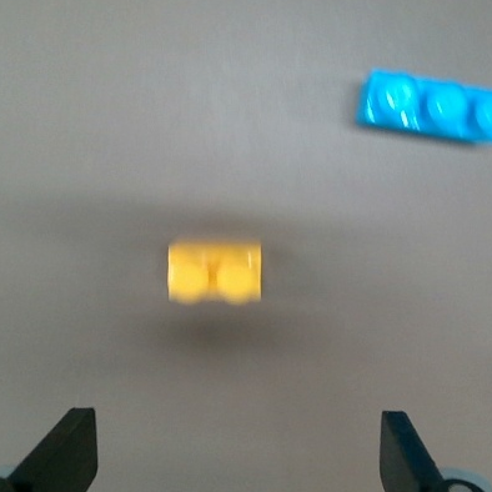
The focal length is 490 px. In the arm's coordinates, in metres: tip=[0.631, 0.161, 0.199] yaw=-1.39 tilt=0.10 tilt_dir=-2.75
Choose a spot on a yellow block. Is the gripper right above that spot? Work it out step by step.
Yellow block: pixel (205, 270)
Spot straight below the gripper: (250, 287)
Offset right in the image ≈ -0.029 m
Offset up in the image ≈ 0.012 m
Image right, in the arm's axes = (cos(yaw), sin(yaw)) = (cos(-1.39), sin(-1.39)) = (0.180, -0.984)
Image up, in the arm's axes = (-sin(yaw), cos(yaw)) = (0.984, 0.180)
Move = offset right × image right + offset up × image up = -0.029 × (0.180, -0.984) + 0.012 × (0.984, 0.180) = (0.007, 0.031) m
Target = tip + move = (0.631, 0.161) + (0.007, 0.031) = (0.638, 0.192) m
Distance to move = √(0.007² + 0.031²) = 0.032 m
Lined up (within 0.02 m)? 0.032 ≥ 0.02, so no
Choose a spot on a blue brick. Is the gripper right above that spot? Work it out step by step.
Blue brick: pixel (398, 101)
Spot straight below the gripper: (250, 287)
Offset right in the image ≈ 0.096 m
Offset up in the image ≈ 0.118 m
Image right, in the arm's axes = (cos(yaw), sin(yaw)) = (cos(-1.39), sin(-1.39)) = (0.180, -0.984)
Image up, in the arm's axes = (-sin(yaw), cos(yaw)) = (0.984, 0.180)
Move = offset right × image right + offset up × image up = 0.096 × (0.180, -0.984) + 0.118 × (0.984, 0.180) = (0.133, -0.073) m
Target = tip + move = (0.631, 0.161) + (0.133, -0.073) = (0.764, 0.088) m
Distance to move = √(0.133² + (-0.073)²) = 0.152 m
Lined up (within 0.02 m)? 0.152 ≥ 0.02, so no
